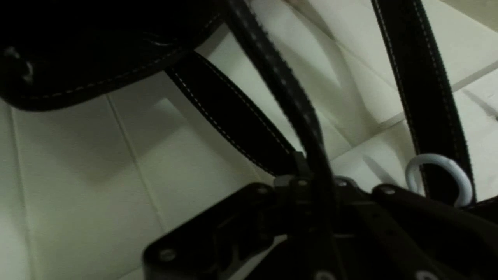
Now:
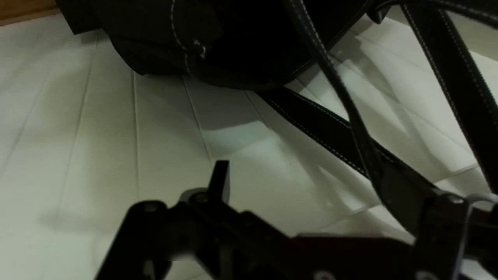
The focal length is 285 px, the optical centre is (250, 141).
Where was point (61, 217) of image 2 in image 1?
out of view
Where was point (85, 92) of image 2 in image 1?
out of view
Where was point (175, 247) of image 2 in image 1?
on the gripper
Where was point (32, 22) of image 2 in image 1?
out of view
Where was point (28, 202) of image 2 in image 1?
out of view
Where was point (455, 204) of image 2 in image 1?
on the gripper
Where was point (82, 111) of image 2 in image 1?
out of view
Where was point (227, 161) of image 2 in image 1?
on the gripper
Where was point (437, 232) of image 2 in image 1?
on the gripper
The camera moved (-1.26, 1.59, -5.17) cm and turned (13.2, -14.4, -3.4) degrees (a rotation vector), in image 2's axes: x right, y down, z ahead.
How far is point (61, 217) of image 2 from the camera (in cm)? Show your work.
In image 1: out of view, so can't triangulate
Depth: about 29.8 cm
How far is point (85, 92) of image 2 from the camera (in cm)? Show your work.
In image 1: out of view, so can't triangulate
Depth: about 49.3 cm
